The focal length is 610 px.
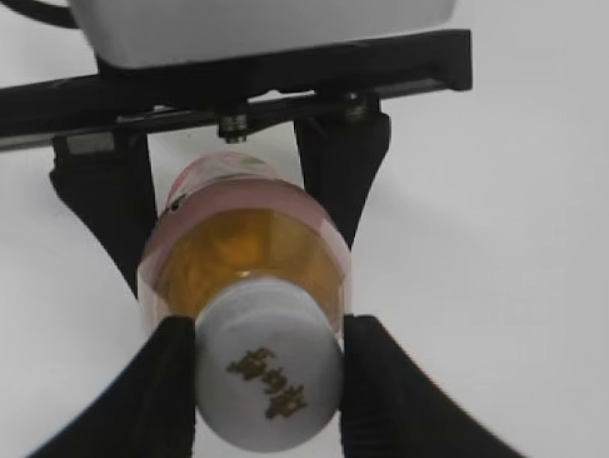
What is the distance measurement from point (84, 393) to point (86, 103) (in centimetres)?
17.9

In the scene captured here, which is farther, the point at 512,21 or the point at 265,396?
the point at 512,21

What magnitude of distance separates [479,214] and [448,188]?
0.027 meters

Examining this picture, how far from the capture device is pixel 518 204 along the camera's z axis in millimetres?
414

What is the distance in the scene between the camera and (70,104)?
176mm

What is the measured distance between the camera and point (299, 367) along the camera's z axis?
0.120 m

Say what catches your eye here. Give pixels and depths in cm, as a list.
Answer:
- white cap [268,379]: 12.0 cm

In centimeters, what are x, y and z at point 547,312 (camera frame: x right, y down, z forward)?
(15.8, 5.4, 41.0)

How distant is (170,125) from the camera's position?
0.188 metres

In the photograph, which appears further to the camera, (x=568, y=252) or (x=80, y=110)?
(x=568, y=252)

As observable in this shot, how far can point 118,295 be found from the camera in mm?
315

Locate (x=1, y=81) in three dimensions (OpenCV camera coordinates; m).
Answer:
(-0.155, -0.075, 0.311)

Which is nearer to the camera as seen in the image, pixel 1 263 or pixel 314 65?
pixel 314 65

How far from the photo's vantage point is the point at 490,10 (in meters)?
0.430

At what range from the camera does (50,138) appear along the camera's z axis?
18.0 cm

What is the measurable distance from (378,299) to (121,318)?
0.487 feet

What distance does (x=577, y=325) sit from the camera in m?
0.417

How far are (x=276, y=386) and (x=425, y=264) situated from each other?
274 mm
